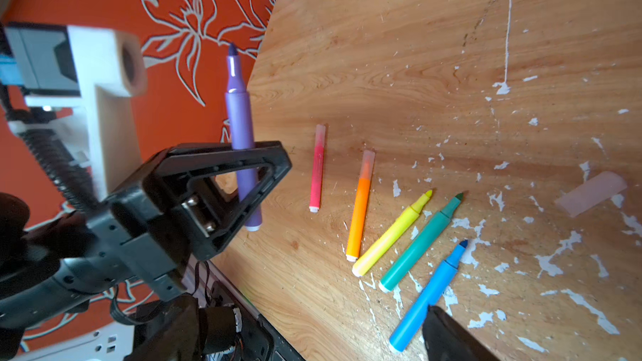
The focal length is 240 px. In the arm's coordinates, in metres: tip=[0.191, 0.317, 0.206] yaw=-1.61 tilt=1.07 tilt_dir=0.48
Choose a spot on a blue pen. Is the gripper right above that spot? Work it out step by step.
Blue pen: pixel (426, 297)
Going straight down, the gripper lands at: (450, 306)
Gap right in the image ≈ -0.015 m
Gap up in the image ≈ 0.008 m
Image right, in the arm's axes = (cos(yaw), sin(yaw)) = (cos(-1.61), sin(-1.61)) = (-0.039, -0.999)
Image up, in the arm's axes = (-sin(yaw), cos(yaw)) = (0.999, -0.039)
Move = gap right × image right + gap up × image up = -0.015 × (-0.039, -0.999) + 0.008 × (0.999, -0.039) = (0.009, 0.015) m
Target = tip + move = (0.191, 0.317) + (0.009, 0.015) = (0.200, 0.332) m
Distance to move = √(0.009² + 0.015²) = 0.017 m
Lined up (within 0.02 m)? 0.017 < 0.02, so yes
